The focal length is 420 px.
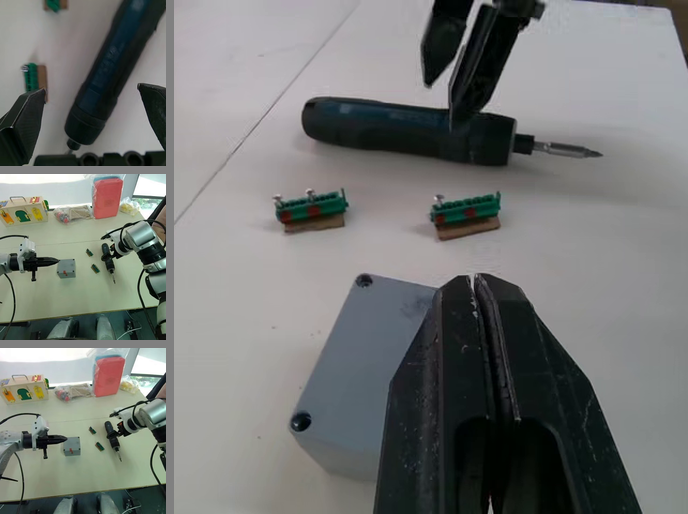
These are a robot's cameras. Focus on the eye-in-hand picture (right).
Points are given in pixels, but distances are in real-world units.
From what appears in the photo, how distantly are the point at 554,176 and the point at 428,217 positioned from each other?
0.108 m

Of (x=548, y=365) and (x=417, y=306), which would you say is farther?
(x=417, y=306)

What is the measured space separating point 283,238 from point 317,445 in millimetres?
174

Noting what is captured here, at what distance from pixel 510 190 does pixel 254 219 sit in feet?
0.629

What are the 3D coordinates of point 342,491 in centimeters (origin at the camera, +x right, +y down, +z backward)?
(-3.9, 10.5, -18.7)

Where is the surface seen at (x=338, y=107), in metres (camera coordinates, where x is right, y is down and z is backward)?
(-0.071, -0.115, -0.325)

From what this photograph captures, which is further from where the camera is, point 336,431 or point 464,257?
point 464,257

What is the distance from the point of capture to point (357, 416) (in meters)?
0.155

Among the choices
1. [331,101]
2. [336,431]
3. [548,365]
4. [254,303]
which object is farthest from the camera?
[331,101]

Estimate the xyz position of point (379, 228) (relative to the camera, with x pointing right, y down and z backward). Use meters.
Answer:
(-0.037, -0.020, -0.300)

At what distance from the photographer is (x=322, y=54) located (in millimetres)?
482

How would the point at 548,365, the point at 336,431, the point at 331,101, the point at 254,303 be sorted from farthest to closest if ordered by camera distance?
the point at 331,101
the point at 254,303
the point at 336,431
the point at 548,365

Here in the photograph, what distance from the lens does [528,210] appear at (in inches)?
12.11

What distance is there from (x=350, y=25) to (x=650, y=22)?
387mm

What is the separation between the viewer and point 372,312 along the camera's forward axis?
0.604 ft

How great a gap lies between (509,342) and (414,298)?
123 millimetres

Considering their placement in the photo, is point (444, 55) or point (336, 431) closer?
point (336, 431)

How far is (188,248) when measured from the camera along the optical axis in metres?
0.292

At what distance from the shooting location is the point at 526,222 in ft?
0.985

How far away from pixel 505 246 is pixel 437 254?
0.046 m

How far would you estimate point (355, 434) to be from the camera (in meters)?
0.150

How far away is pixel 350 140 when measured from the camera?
0.331m

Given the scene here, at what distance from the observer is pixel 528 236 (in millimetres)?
292
